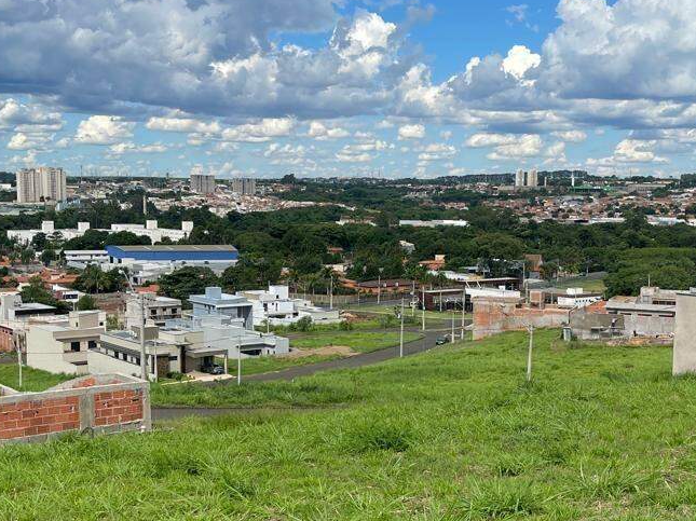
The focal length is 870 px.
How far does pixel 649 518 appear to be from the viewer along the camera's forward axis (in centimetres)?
488

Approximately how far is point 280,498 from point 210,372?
36.3 meters

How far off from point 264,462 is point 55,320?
46204 millimetres

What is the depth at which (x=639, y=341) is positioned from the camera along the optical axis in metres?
41.1

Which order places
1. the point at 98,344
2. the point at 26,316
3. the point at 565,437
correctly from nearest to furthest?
the point at 565,437 → the point at 98,344 → the point at 26,316

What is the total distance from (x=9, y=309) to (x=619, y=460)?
200 ft

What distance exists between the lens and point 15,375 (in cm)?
3911

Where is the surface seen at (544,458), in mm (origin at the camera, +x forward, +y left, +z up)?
(7336, -1691, -1712)

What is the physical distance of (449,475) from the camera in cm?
707

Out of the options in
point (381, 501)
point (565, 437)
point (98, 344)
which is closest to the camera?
point (381, 501)

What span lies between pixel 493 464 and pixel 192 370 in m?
36.1

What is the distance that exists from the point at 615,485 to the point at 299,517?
2187 mm

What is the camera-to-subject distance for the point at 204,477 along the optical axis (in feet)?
24.5

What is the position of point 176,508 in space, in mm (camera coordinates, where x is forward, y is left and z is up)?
(6453, 1262, -1843)

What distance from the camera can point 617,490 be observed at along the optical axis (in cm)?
581

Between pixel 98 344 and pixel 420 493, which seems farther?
pixel 98 344

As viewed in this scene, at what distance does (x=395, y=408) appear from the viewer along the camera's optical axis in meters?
12.2

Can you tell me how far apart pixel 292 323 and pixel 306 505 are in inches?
2350

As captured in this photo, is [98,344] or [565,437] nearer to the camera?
[565,437]

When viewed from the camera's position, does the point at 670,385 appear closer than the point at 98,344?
Yes

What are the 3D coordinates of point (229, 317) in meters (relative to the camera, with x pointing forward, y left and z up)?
(56.64, 7.56, -3.76)

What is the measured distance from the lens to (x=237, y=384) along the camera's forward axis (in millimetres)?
29391

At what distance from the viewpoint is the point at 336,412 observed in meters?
12.5
